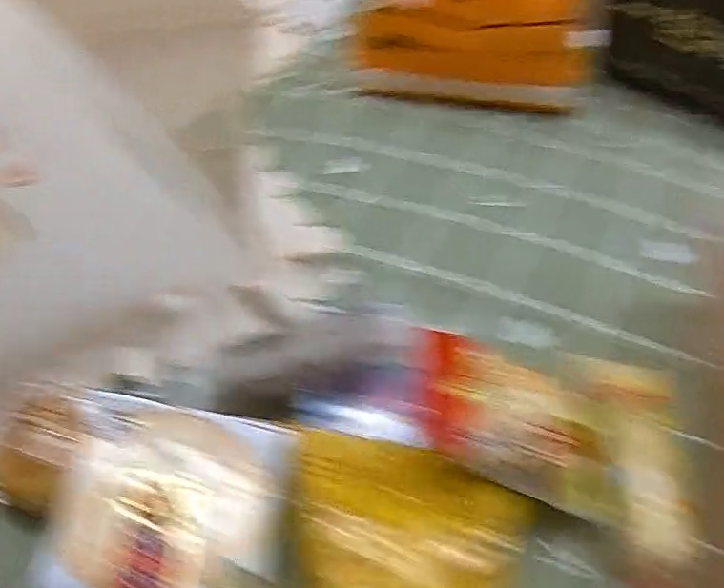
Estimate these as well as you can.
**Which of the two, point (x=680, y=586) or point (x=468, y=486), is further from the camera?**
point (x=468, y=486)

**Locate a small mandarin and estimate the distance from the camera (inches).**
not in the image

